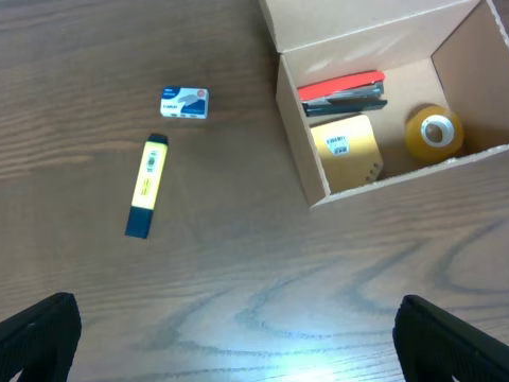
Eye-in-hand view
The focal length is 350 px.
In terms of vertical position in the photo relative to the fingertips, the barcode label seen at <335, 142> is further up.
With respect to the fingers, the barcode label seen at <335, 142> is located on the right.
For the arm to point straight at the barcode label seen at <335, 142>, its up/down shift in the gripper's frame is 45 millimetres down.
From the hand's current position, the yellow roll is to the right.
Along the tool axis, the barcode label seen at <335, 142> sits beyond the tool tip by 288 millimetres.
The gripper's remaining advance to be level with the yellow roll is 287 millimetres.
